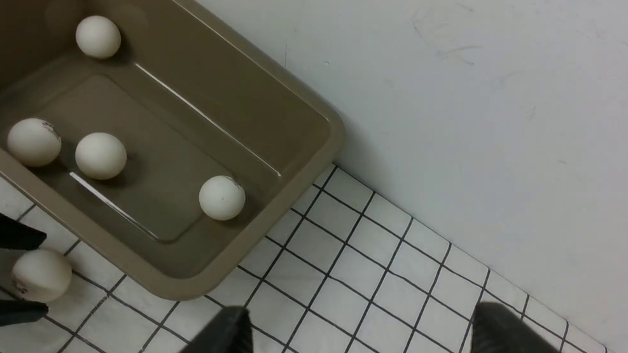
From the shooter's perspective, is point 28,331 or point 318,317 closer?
point 28,331

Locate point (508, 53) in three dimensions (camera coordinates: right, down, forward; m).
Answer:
(0.142, -0.090, 0.420)

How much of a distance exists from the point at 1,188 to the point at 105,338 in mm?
157

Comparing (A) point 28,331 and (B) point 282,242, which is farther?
(B) point 282,242

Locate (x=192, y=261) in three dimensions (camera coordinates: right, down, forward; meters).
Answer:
(-0.104, 0.073, 0.497)

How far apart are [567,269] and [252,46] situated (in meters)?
0.36

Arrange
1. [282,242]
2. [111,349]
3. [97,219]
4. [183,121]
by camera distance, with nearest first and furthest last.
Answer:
[111,349] → [97,219] → [282,242] → [183,121]

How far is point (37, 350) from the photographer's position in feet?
1.42

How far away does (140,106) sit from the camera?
571 millimetres

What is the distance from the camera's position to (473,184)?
52.2 centimetres

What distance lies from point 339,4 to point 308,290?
9.72 inches

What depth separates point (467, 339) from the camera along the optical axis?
53.2 cm

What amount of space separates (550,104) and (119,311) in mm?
369

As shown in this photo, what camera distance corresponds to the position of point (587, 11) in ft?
1.22

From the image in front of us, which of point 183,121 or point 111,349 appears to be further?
point 183,121

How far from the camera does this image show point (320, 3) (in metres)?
0.48

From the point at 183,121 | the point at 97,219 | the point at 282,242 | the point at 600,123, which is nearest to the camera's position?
the point at 600,123

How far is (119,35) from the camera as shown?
22.75 inches

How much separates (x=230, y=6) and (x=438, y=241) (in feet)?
1.00

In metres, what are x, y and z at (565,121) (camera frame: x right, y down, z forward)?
(0.191, -0.042, 0.432)

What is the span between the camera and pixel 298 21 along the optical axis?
1.658 feet

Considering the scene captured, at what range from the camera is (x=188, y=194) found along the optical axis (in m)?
0.53

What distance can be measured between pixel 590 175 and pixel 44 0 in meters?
0.48
